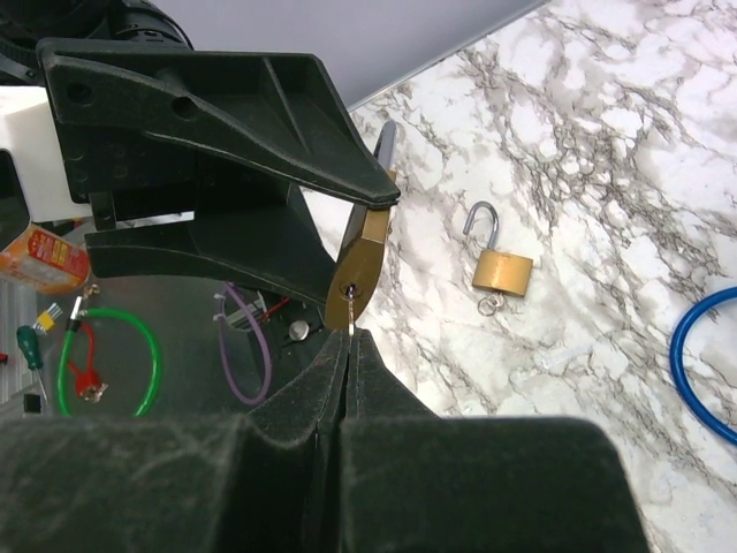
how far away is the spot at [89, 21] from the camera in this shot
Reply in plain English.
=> Around 0.21 m.
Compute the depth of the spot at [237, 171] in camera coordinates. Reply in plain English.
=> 0.22 m.
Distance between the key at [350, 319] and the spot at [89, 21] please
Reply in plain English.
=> Best guess: 0.19 m.
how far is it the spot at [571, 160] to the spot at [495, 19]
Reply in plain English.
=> Around 0.34 m, point to point.
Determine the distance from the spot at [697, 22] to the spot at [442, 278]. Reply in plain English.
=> About 0.52 m.
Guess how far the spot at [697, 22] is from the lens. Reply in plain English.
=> I'd estimate 0.64 m.
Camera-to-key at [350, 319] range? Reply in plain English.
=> Around 0.19 m.
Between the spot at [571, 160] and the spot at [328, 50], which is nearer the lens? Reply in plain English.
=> The spot at [571, 160] is nearer.
